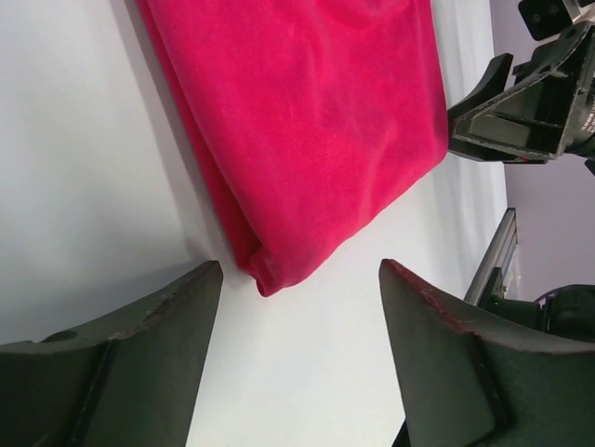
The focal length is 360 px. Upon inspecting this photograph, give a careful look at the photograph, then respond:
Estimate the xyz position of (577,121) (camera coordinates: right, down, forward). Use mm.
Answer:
(219, -77, 278)

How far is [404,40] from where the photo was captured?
25.4 cm

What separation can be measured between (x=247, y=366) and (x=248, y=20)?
138 mm

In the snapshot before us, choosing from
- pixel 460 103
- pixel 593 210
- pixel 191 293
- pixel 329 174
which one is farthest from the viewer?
pixel 593 210

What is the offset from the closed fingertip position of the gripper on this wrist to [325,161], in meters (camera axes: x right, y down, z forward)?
(0.016, -0.046, 0.023)

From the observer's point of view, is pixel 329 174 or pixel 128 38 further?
pixel 329 174

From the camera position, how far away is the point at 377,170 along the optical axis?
224 millimetres

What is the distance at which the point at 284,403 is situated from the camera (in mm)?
175

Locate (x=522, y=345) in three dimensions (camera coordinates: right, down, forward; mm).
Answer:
(39, 21, 62)

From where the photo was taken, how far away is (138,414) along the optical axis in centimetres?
7.8

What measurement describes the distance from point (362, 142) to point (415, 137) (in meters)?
0.085

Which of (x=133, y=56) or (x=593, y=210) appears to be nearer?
(x=133, y=56)

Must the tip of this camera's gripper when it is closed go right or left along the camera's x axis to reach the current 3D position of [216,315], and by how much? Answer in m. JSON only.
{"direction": "left", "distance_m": 0.030}

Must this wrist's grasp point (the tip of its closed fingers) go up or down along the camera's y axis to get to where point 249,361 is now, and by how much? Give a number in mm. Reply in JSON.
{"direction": "down", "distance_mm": 42}

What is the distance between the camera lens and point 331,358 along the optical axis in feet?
0.679

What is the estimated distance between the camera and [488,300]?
1.652 ft

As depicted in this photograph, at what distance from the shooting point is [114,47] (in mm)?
112

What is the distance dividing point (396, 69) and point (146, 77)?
184 millimetres

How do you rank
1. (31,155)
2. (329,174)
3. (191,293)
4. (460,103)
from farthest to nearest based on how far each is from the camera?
(460,103) > (329,174) > (191,293) > (31,155)

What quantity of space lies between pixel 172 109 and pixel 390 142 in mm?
155

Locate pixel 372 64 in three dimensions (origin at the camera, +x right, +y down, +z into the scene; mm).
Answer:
(48, -98, 228)

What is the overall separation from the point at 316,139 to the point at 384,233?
0.394ft

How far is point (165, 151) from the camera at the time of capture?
126 mm

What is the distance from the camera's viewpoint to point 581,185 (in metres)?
0.652

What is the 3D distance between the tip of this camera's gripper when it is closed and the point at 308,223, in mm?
21

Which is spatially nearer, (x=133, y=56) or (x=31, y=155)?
(x=31, y=155)

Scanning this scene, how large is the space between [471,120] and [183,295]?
0.879 ft
